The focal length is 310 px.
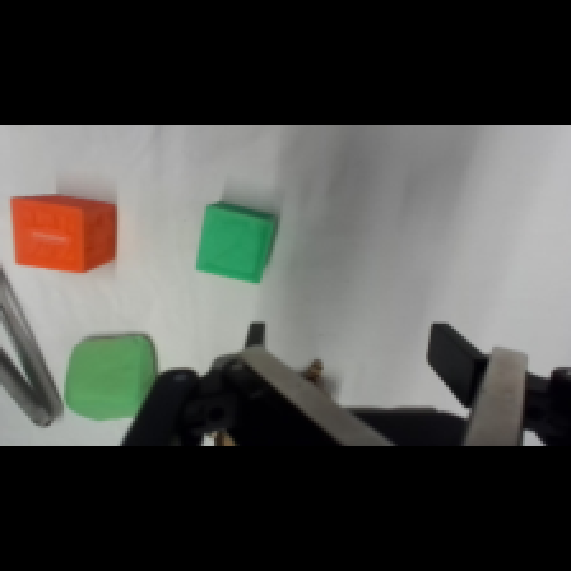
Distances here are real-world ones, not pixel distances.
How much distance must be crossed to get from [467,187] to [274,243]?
0.189m

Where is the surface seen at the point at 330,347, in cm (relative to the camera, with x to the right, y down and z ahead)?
(4.7, 6.3, 33.2)

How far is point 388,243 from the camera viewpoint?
0.302 m

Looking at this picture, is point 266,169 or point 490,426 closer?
point 490,426

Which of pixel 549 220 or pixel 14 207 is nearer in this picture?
pixel 14 207

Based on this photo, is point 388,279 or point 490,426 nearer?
point 490,426

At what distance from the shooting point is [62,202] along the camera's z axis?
0.834ft

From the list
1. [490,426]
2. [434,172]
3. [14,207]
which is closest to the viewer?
[490,426]

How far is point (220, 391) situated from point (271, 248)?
8.43 inches

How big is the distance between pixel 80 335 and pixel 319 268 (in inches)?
10.30

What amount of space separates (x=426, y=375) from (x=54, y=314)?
1.317 ft

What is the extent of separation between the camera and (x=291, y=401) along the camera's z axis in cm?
8.4

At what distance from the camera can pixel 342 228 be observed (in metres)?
0.297

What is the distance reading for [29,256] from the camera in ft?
0.821

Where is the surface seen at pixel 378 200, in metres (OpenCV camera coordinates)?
(0.087, -0.084, 0.290)

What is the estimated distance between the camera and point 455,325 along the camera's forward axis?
0.325 meters

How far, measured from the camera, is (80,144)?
274 millimetres

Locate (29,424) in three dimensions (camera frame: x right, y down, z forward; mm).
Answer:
(-294, 155, 353)

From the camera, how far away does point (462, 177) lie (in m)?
0.285

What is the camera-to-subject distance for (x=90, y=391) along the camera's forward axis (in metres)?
0.299

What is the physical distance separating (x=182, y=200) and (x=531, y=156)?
1.058 feet

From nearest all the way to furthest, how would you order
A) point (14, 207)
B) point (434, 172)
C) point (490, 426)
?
point (490, 426), point (14, 207), point (434, 172)

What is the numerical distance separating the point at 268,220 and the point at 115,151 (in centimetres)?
15.8
